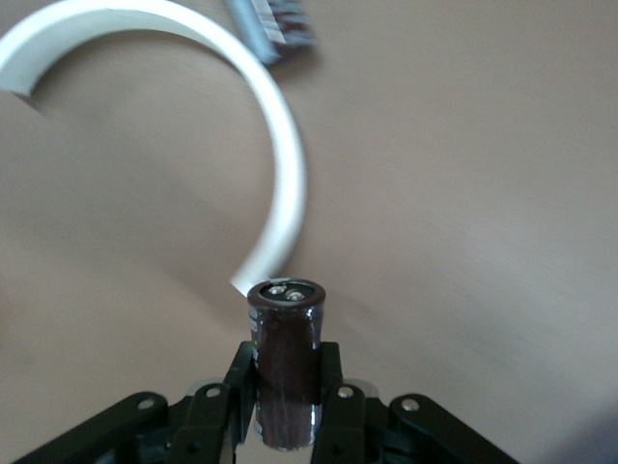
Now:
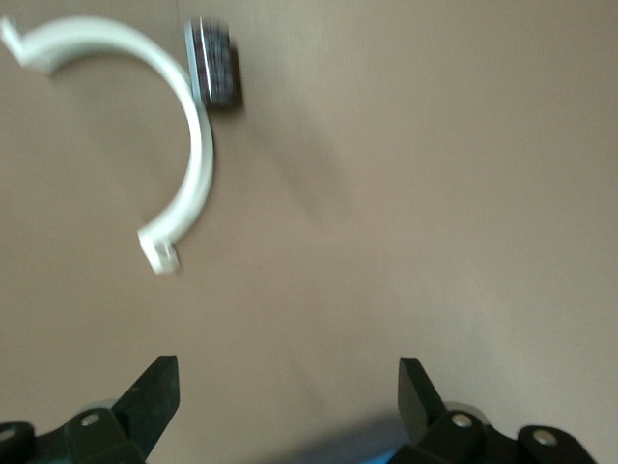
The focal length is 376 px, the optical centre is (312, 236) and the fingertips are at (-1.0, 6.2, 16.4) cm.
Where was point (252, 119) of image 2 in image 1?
[334, 69]
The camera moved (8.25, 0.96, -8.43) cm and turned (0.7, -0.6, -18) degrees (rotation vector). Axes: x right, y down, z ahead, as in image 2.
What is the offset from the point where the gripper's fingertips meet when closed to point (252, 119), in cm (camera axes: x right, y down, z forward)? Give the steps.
Match in image 1: (334, 69)
Lens distortion: small
Without the rotation = (334, 69) rotated by (-0.7, 0.6, 18) degrees = (387, 90)
Shift in x = 387 − 252 = 135 px
Pixels from centre = 387 − 312 = 75 px
Depth = (focal length × move right − pixels from centre × move ahead) / shift = (376 × 8.25 − 75 × (-8.43)) / 135 = (3102 − (-632.25)) / 135 = 3734.25 / 135 = 27.7 cm
Right of the camera = (x − centre x) × depth / focal length = (252 − 312) × 27.7 / 376 = -4.4 cm
Down from the camera = (y − centre y) × depth / focal length = (119 − 236) × 27.7 / 376 = -8.6 cm
Offset = (right, down, depth) − fingertips = (-4.4, -8.6, 27.7) − (-1.0, 6.2, 16.4) = (-3.4, -14.8, 11.3) cm
Is that point where the fingertips would close? no
